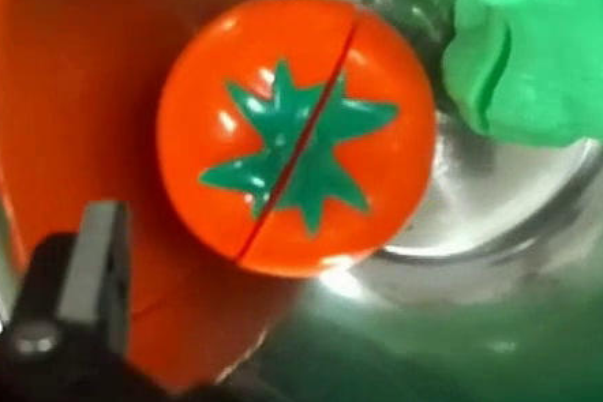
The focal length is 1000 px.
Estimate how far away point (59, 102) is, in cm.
20.4
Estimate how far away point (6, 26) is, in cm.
18.9
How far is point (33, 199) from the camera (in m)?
0.197
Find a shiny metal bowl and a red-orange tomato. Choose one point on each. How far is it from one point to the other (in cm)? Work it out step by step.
Shiny metal bowl: at (504, 310), depth ~ 22.7 cm
Red-orange tomato: at (298, 98), depth ~ 20.6 cm
Difference across the image ~ 6.8 cm
Depth difference = 22.7 - 20.6 = 2.1 cm
Total distance = sqrt(difference across the image**2 + depth difference**2) = sqrt(6.8**2 + 2.1**2) = 7.1 cm
